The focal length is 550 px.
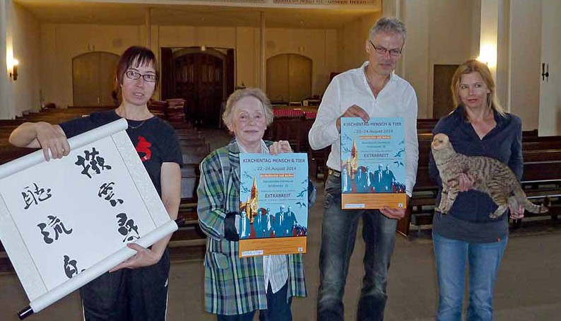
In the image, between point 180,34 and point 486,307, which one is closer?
point 486,307

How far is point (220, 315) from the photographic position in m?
2.43

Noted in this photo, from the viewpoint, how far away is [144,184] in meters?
2.08

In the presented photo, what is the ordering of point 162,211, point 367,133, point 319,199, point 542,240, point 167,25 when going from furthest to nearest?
point 167,25, point 319,199, point 542,240, point 367,133, point 162,211

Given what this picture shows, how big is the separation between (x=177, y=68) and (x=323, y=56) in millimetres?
5813

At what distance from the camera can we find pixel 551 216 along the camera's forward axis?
707 centimetres

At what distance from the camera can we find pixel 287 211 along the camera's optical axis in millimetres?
2375

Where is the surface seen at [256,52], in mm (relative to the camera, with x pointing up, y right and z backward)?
(4117, -904, -21141)

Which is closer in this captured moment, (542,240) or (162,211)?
(162,211)

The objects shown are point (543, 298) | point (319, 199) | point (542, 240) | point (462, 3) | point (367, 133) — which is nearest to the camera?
point (367, 133)

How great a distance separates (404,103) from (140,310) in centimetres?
166

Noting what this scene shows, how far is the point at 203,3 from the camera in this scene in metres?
15.8

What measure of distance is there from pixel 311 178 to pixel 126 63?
26.7ft

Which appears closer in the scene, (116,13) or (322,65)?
(116,13)

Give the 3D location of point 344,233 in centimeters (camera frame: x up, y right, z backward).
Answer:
(-39, 34, -292)

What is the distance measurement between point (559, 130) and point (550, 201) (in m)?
4.99

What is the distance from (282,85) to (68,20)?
823 centimetres

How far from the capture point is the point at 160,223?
81.2 inches

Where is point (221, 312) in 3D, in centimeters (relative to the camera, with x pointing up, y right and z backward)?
(-65, -25, -238)

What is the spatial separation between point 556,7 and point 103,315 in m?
11.6

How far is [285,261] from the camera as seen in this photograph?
2.51 meters

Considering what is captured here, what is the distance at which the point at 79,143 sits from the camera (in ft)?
6.46

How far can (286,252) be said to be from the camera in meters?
2.38
